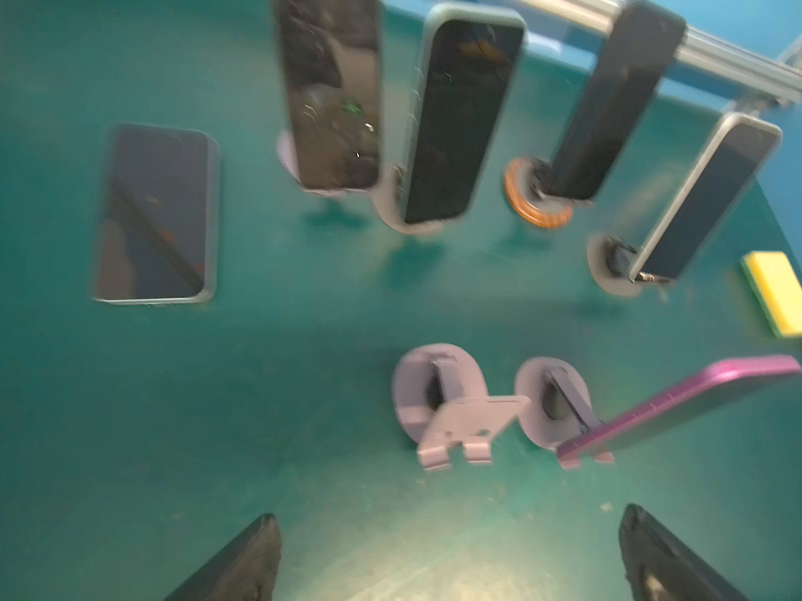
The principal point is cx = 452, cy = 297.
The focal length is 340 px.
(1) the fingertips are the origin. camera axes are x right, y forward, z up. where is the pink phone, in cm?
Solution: (13.8, 7.0, 3.0)
